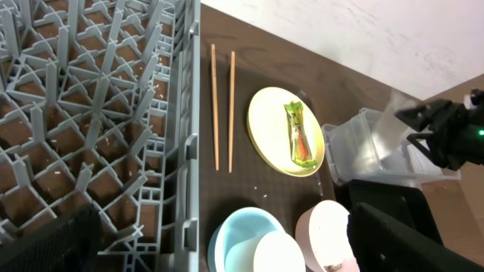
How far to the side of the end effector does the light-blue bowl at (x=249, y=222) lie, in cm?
Something like 4.0 cm to the right.
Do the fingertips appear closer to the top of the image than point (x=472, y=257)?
Yep.
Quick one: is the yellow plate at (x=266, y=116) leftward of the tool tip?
nope
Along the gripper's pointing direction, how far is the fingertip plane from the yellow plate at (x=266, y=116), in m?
0.402 m in the pointing direction.
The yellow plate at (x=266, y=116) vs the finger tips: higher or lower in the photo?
In the photo, the yellow plate at (x=266, y=116) appears higher than the finger tips.
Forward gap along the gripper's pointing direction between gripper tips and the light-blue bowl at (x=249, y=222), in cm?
20.7 cm or so.
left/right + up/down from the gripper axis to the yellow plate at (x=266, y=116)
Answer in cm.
The gripper should go 8.6 cm to the right and 14.7 cm down.
